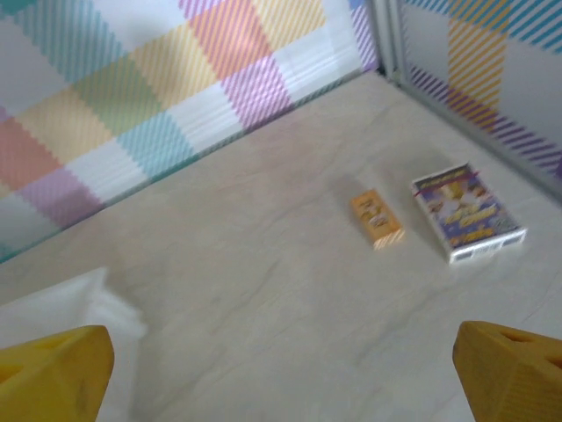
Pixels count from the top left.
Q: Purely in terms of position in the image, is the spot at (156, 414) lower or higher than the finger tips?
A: lower
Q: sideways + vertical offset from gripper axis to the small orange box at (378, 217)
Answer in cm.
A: right: 9.4 cm and down: 7.7 cm
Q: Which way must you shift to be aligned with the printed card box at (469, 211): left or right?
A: right
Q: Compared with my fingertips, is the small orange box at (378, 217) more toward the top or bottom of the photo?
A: top
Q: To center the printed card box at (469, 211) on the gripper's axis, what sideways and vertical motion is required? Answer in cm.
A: right: 16.2 cm and down: 5.6 cm
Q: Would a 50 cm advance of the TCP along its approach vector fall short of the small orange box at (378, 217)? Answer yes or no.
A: no
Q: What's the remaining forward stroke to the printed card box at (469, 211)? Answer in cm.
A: about 19.6 cm
